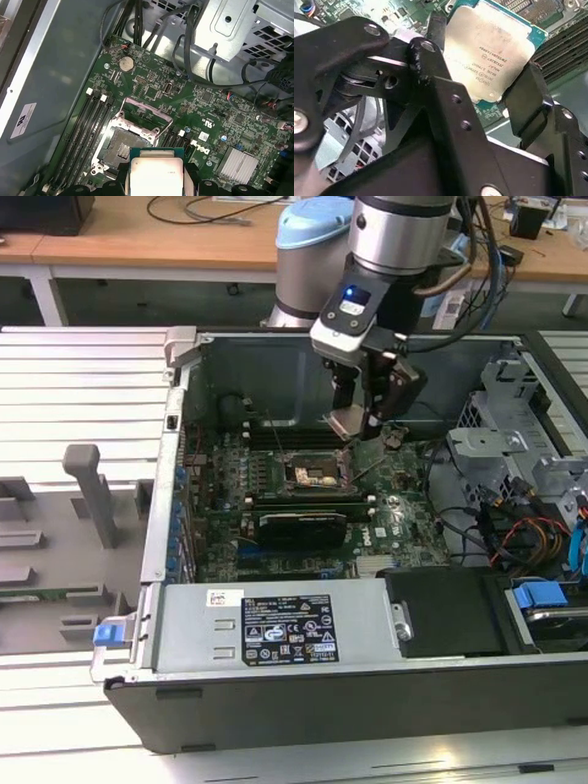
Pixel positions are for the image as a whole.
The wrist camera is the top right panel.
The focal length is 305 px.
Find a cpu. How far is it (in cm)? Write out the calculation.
Pixel: (484, 57)
Edges: (446, 28), (520, 72)
Size in pixels = √((520 - 446)² + (72 - 28)²) = 86 px
True size ≈ 4.2 cm
Depth = focal length × true size / size in pixels = 305 × 4.2 / 86 = 14.9 cm
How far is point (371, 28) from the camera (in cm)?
10.5
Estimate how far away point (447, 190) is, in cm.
6.6
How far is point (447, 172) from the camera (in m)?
0.068
